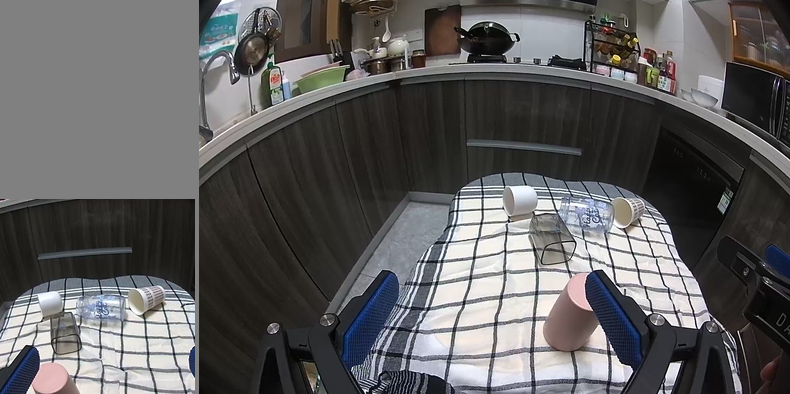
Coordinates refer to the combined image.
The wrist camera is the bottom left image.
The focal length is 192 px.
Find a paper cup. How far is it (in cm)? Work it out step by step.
Location: (146, 299)
Edges: (145, 287), (148, 310)
Apparent span = sqrt((148 - 145)^2 + (310 - 287)^2) = 23 px
Real span: about 6.3 cm
Depth = focal length * real span / apparent span = 192 * 6.3 / 23 = 52.6 cm
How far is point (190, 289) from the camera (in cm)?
127.0
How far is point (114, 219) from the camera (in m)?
1.027
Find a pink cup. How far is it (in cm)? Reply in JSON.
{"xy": [59, 393], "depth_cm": 23.6}
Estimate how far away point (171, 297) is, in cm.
58.7
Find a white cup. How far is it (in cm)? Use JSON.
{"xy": [49, 304], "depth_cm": 51.4}
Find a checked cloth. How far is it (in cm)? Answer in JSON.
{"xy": [142, 359], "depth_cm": 40.1}
